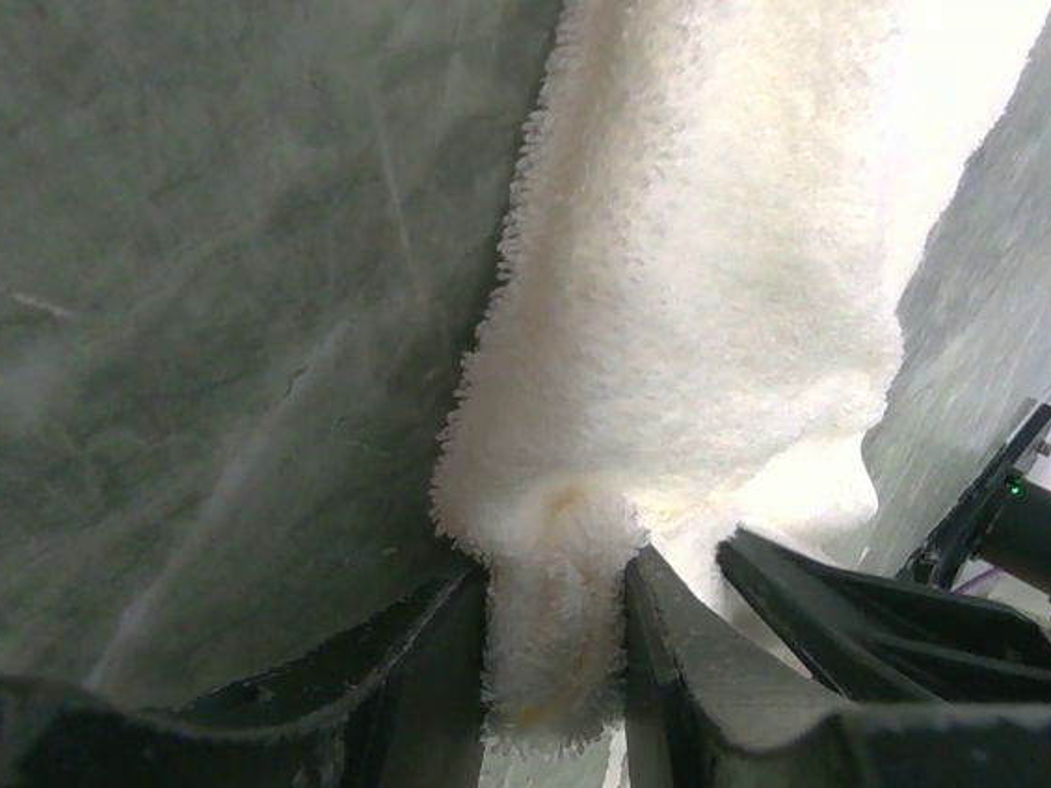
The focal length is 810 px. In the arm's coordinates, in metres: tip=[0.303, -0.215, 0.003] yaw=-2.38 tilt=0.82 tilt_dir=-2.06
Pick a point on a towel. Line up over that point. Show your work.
Towel: pixel (756, 131)
Spot straight below the gripper: (520, 524)
Gap right in the image: about 0.034 m
Gap up in the image: about 0.070 m
Image right, in the arm's axes = (cos(yaw), sin(yaw)) = (cos(-2.38), sin(-2.38)) = (-0.724, -0.690)
Image up, in the arm's axes = (-sin(yaw), cos(yaw)) = (0.690, -0.724)
Move = gap right * image right + gap up * image up = 0.034 * (-0.724, -0.690) + 0.070 * (0.690, -0.724) = (0.024, -0.074) m
Goal = tip + move = (0.303, -0.215) + (0.024, -0.074) = (0.327, -0.289) m
Length of the move = sqrt(0.024^2 + (-0.074)^2) = 0.078 m
Lined up before moving (within 0.02 m)? 0.078 >= 0.02, so no
